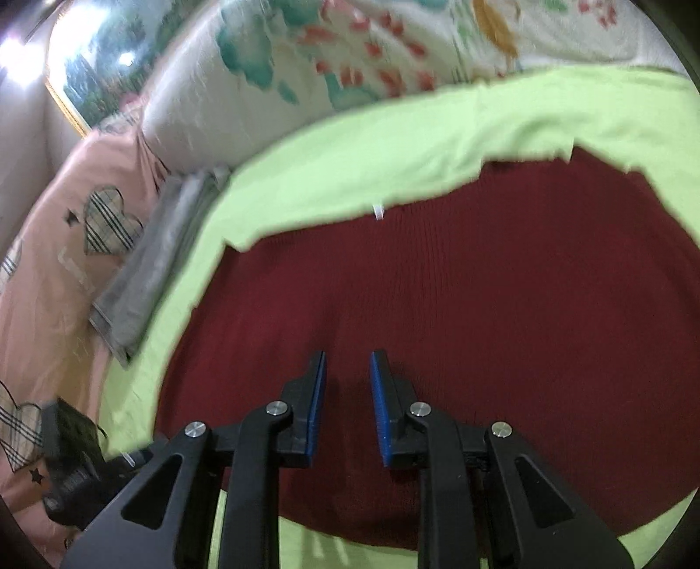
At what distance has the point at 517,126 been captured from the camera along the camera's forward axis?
19.5 centimetres

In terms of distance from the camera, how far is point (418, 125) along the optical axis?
29.3 centimetres

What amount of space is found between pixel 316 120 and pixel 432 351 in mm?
467

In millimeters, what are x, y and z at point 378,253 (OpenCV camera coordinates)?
(21, -23, 172)

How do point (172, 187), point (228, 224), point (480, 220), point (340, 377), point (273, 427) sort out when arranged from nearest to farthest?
point (273, 427), point (340, 377), point (480, 220), point (228, 224), point (172, 187)

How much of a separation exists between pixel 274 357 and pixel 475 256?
0.13 meters

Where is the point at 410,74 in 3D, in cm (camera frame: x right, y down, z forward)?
(10.0, -33.5, 31.3)

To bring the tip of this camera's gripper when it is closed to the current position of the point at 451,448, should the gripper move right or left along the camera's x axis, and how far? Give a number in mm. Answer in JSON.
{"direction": "right", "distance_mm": 27}

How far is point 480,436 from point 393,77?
1.517 feet

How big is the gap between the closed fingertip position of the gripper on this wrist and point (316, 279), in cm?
7.1

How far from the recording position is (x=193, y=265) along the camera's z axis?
0.45 meters

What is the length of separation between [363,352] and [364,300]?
3.3 cm

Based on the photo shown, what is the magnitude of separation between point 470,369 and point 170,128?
2.475 feet

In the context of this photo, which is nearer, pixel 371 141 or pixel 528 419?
pixel 528 419

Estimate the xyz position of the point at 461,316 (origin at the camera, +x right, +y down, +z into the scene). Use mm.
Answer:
(56, 13, 122)

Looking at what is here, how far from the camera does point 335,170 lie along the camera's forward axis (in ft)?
1.10

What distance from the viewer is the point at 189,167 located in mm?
573

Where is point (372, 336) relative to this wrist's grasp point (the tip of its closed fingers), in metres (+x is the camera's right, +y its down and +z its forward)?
(0.013, -0.012, 0.006)

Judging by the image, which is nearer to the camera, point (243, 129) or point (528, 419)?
point (528, 419)

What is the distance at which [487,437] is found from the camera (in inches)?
2.41

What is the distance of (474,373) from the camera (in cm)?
10.4

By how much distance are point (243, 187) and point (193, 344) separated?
0.36m

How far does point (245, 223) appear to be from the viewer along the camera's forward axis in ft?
1.30

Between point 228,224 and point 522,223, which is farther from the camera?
point 228,224

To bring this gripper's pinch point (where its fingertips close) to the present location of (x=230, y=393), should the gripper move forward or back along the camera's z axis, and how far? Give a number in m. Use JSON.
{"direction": "forward", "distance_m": 0.034}

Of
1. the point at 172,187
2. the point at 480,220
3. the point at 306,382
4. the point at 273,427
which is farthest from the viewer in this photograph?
the point at 172,187

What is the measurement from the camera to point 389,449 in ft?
0.21
